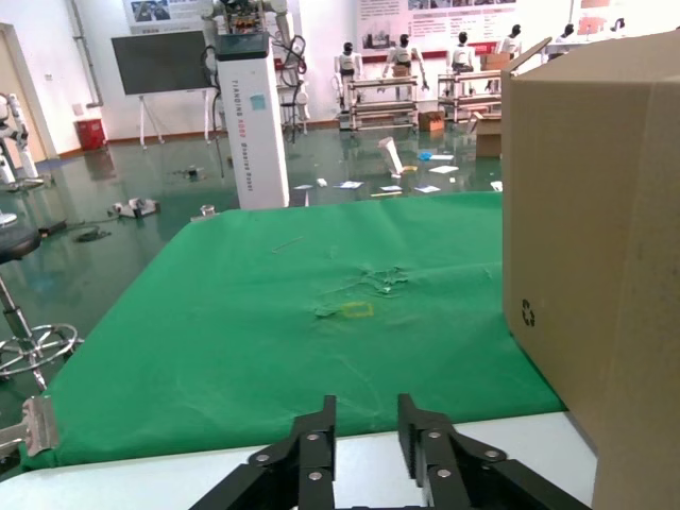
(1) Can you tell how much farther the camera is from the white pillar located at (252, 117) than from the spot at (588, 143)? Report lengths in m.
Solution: 2.38 m
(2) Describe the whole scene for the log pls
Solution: A black two-finger gripper points toward a table covered with a wrinkled green cloth, with a large cardboard box on the right. Behind it is a room with a shiny green floor, a dark screen on a stand, a tall white column and several humanoid robots along the back wall. Papers and other items are scattered on the floor.
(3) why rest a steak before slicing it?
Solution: Resting helps the meat hold on to its juices so less runs out when you cut it.
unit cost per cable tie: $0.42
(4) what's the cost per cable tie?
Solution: $0.42
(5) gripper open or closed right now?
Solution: Open
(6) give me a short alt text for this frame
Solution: Gripper over green-covered table in robotics lab
